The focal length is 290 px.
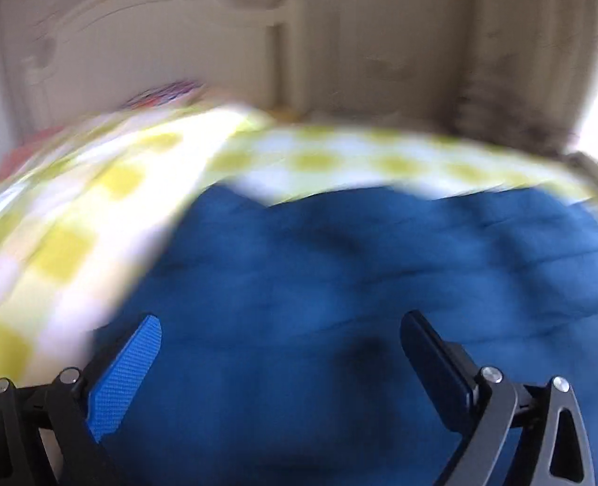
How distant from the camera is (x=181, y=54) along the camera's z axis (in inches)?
37.78

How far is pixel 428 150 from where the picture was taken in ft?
1.45

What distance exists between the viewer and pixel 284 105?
44.19 inches

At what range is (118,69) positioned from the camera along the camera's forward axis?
969 millimetres

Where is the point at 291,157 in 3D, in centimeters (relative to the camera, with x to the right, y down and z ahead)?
(-1.0, -12.0, 39.4)

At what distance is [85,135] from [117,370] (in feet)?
1.41

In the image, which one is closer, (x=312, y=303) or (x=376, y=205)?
(x=312, y=303)

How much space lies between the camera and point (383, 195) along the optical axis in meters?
0.24

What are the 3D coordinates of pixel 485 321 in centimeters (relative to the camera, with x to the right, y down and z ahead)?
(11.2, 4.7, 14.3)

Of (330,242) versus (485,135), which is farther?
(485,135)

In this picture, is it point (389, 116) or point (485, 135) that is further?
point (389, 116)

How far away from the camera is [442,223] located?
21.7 centimetres

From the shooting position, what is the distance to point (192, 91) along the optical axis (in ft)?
2.89

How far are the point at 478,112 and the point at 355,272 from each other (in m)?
1.02

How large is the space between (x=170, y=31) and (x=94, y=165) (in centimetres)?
104.4

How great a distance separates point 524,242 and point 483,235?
0.04 m

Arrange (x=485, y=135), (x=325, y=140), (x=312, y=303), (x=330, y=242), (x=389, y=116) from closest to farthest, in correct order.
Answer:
(x=312, y=303) < (x=330, y=242) < (x=325, y=140) < (x=485, y=135) < (x=389, y=116)

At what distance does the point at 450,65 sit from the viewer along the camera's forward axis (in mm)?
972

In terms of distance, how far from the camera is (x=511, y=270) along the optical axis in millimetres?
174

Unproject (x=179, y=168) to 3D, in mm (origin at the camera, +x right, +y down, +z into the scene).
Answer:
(-153, -95, 341)

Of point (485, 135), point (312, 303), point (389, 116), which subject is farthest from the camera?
point (389, 116)

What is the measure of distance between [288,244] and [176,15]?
4.069 feet

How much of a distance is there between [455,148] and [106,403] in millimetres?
571
